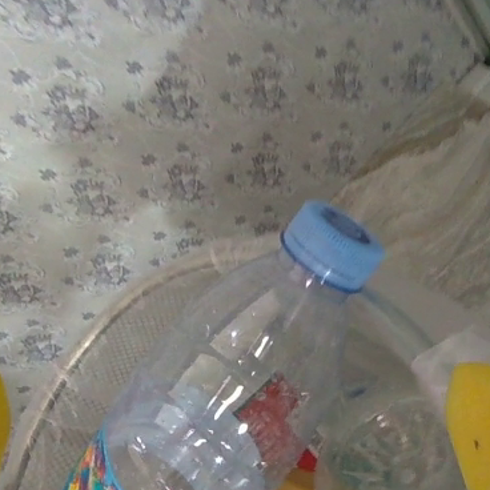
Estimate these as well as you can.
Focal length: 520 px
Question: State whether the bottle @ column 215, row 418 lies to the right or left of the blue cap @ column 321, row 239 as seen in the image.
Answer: Left.

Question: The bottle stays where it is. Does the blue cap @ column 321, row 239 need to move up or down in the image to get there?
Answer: Down.

